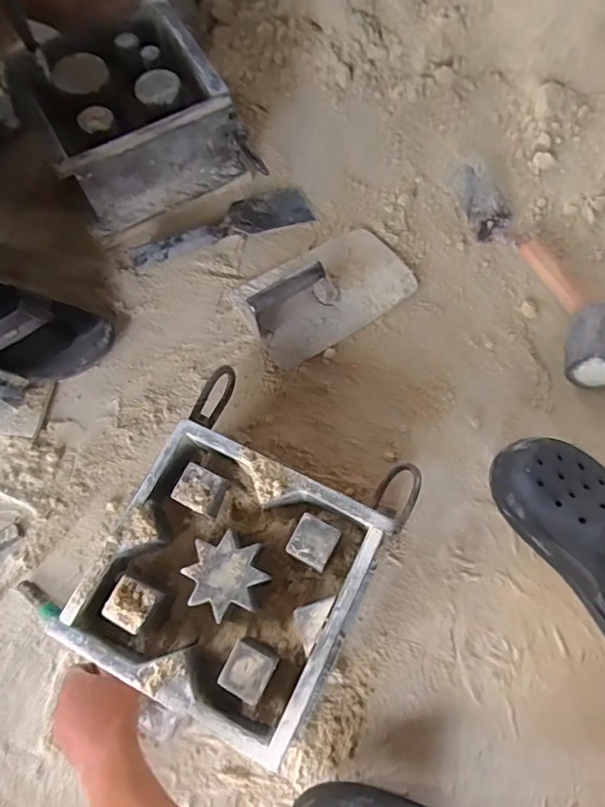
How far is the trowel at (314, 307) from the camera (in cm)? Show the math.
Endpoints: (255, 335), (398, 256)
Actual span: about 21.0 cm
Apparent span = sqrt((398 - 255)^2 + (335 - 256)^2) = 163 px
Focal length: about 490 px
Depth = focal length * actual span / apparent span = 490 * 21.0 / 163 = 63.1 cm
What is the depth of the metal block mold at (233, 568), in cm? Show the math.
Endpoints: (409, 463), (233, 750)
Actual span: about 32.7 cm
Apparent span = sqrt((409 - 233)^2 + (750 - 463)^2) = 337 px
Depth = focal length * actual span / apparent span = 490 * 32.7 / 337 = 47.5 cm
